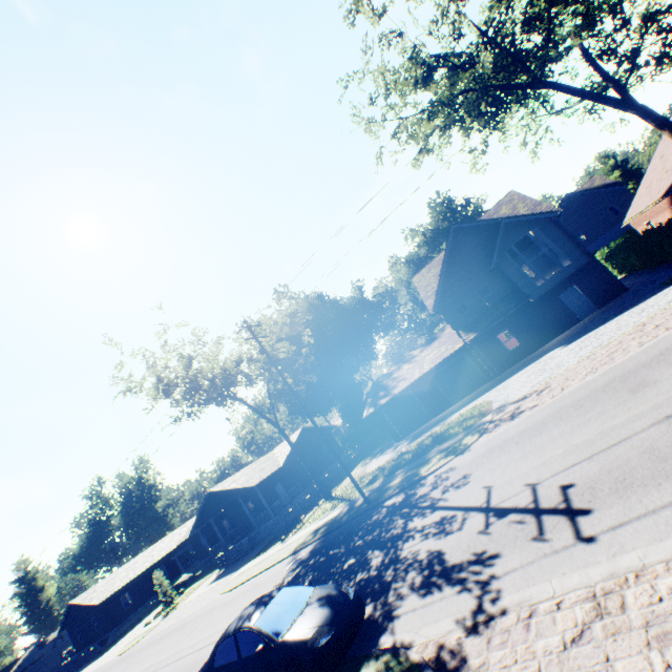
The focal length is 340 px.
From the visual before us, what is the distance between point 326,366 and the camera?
5384 cm

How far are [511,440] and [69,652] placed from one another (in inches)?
2538

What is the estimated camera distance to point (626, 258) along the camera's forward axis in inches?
991

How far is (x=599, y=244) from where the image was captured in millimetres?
47125

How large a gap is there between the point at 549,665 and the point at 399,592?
4.50 meters

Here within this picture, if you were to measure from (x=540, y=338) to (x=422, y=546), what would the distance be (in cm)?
2026

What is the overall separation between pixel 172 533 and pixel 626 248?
6732cm

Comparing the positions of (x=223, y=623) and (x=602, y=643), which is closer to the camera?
(x=602, y=643)

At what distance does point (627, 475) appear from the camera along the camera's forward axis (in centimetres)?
647

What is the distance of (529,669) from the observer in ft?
14.4

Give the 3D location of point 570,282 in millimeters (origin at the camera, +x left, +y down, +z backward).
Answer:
(-16315, -3686, -23359)

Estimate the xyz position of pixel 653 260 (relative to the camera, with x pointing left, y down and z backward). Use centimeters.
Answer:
(-2074, -490, -2194)

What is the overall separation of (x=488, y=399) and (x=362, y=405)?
39.3 meters

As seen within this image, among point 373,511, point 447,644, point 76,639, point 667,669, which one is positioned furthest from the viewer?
point 76,639

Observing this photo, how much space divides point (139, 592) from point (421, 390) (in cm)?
4553

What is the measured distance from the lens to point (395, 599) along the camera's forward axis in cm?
800

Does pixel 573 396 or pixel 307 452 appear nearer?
pixel 573 396

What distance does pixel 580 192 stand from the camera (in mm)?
47281

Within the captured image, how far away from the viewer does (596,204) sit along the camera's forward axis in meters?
46.9

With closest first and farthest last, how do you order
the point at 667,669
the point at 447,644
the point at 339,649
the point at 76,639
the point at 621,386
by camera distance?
the point at 667,669 → the point at 447,644 → the point at 339,649 → the point at 621,386 → the point at 76,639

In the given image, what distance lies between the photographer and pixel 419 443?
22.5 meters

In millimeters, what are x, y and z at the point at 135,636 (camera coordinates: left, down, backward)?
(17748, 26692, -29812)

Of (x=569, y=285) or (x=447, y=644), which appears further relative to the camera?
(x=569, y=285)
